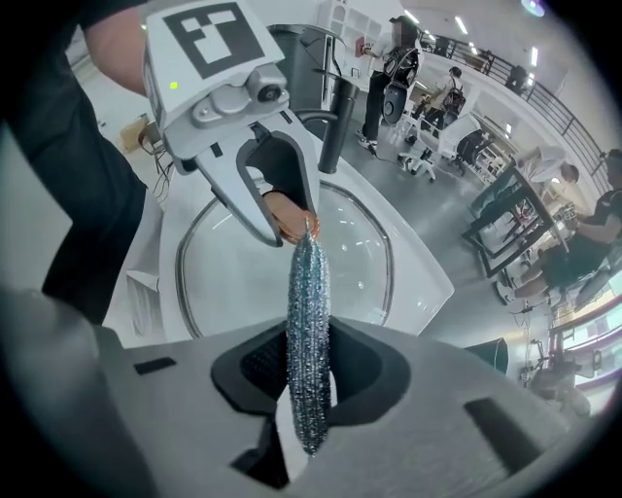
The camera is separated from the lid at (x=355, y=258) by 0.212 metres.
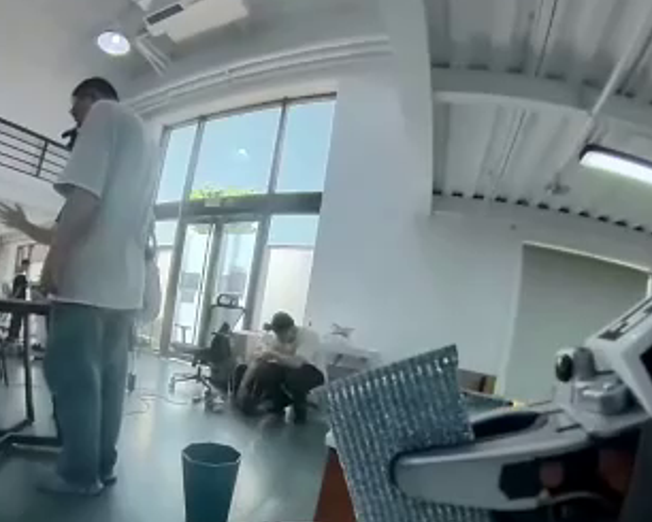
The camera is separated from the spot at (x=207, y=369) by 3.722 metres.
